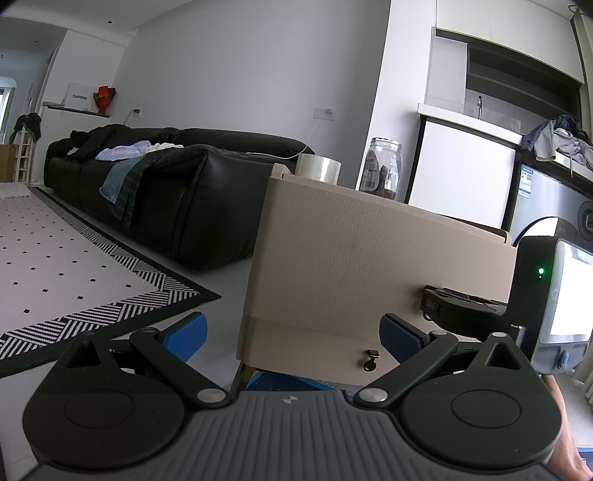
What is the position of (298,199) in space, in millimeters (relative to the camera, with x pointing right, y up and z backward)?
(5, 48, -272)

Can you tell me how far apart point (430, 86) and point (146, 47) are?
361.5 centimetres

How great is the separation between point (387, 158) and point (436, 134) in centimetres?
86.1

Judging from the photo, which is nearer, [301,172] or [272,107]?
[301,172]

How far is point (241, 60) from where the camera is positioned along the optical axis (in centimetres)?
206.2

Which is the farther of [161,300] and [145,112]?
[145,112]

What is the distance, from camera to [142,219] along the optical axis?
1100 millimetres

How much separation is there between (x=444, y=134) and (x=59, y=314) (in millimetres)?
1564

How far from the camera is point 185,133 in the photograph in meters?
2.00

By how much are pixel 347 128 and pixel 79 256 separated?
1.78 metres

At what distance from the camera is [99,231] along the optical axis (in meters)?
1.25

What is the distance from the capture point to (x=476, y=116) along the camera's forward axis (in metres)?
1.35

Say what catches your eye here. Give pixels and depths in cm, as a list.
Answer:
- black sofa [167, 192]: 102.9 cm
- black-and-white patterned rug [74, 266]: 80.1 cm

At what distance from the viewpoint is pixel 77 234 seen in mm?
1115

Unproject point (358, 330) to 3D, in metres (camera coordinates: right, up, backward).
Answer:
(0.075, -0.097, -0.304)

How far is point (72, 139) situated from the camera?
6.062ft

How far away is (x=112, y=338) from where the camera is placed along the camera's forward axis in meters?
0.55
